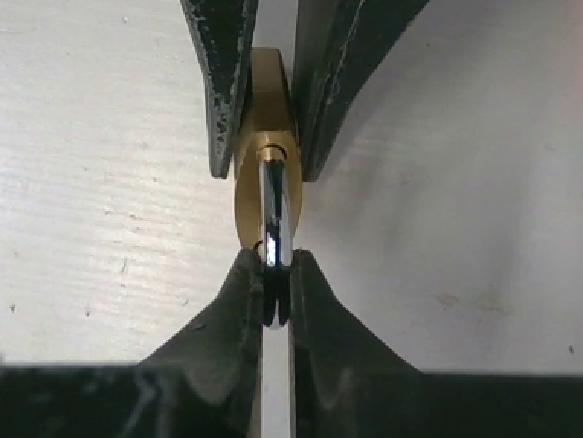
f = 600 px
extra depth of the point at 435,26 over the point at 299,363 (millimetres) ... 106
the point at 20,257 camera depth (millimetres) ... 213
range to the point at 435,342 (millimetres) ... 193
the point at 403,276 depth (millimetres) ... 194
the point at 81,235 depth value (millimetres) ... 210
